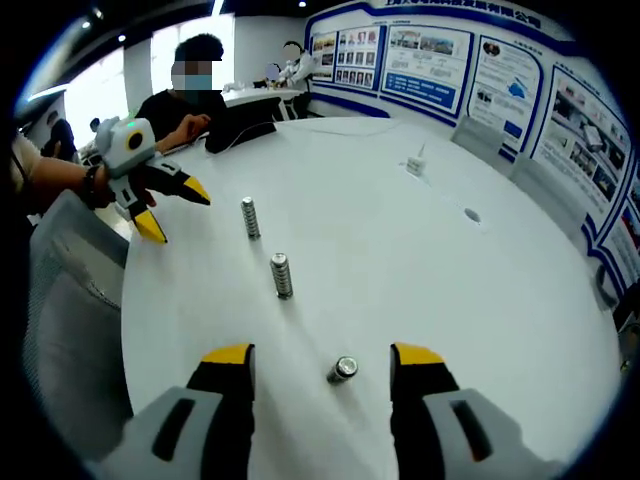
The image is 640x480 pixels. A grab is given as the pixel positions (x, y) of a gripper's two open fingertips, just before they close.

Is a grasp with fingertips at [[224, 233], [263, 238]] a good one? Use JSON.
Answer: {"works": false, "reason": "misses"}

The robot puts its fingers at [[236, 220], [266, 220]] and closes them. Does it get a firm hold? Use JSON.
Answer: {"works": true}

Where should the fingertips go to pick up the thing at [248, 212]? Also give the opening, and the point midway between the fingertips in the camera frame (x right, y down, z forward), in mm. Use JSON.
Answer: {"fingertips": [[233, 218], [270, 222]], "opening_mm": 50, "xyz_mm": [-88, -32, 245]}

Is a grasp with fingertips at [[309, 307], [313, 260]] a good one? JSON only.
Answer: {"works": false, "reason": "misses"}

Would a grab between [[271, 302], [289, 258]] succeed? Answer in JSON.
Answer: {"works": true}

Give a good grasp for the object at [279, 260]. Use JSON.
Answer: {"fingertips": [[273, 291], [291, 267]]}

